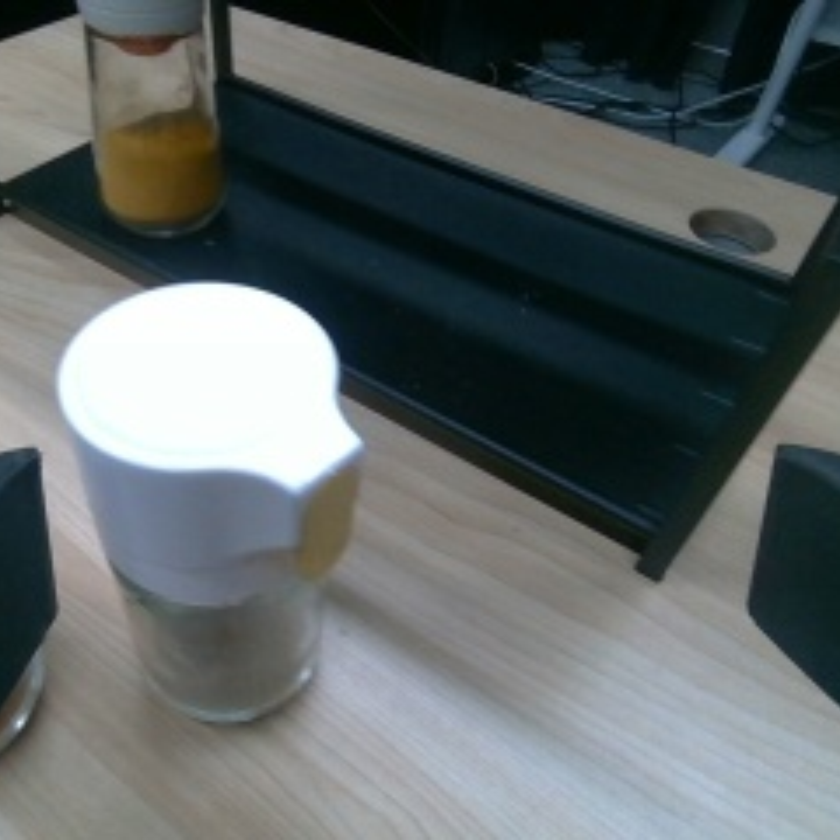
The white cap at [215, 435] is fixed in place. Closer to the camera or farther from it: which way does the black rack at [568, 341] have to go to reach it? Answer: closer
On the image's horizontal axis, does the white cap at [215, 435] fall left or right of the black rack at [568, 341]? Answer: left
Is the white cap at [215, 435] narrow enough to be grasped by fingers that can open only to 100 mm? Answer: Yes
